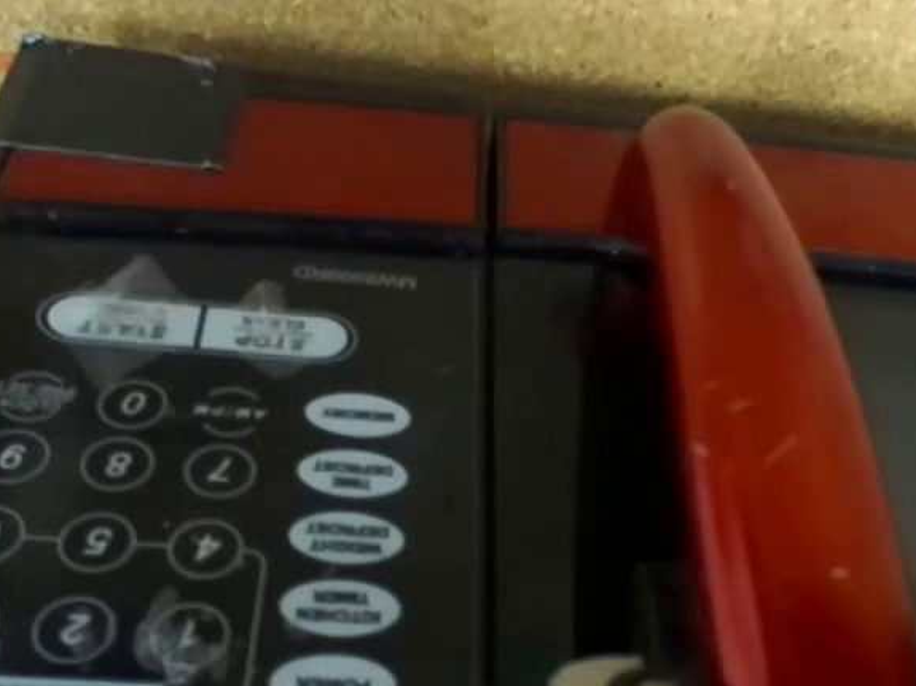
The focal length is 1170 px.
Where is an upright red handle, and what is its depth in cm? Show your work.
Pixel: (768, 440)
Edge pixels: (687, 519), (880, 482)
Apparent size = sqrt((880 - 687)^2 + (519 - 482)^2) = 197 px
Actual size: about 2.5 cm
Distance from the camera = focal length * actual size / apparent size = 1170 * 2.5 / 197 = 14.8 cm
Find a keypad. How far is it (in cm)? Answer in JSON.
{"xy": [101, 541], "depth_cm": 17.1}
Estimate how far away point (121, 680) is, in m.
0.158
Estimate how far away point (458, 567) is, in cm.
17.9
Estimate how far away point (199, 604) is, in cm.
16.7
